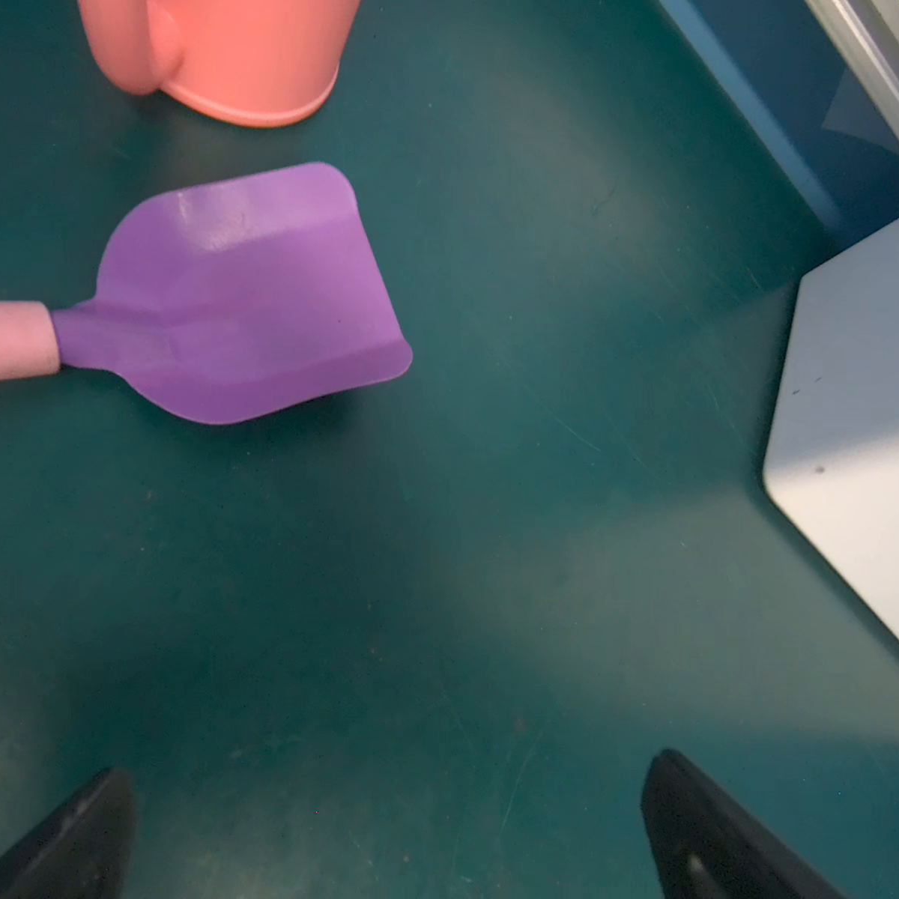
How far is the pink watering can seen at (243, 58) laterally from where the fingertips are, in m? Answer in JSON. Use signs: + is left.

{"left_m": 0.040}

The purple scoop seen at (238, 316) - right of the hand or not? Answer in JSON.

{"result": false}

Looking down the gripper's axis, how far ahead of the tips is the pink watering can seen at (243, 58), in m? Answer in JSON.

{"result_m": 0.137}

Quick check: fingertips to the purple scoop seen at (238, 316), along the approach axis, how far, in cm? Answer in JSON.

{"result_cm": 9.7}

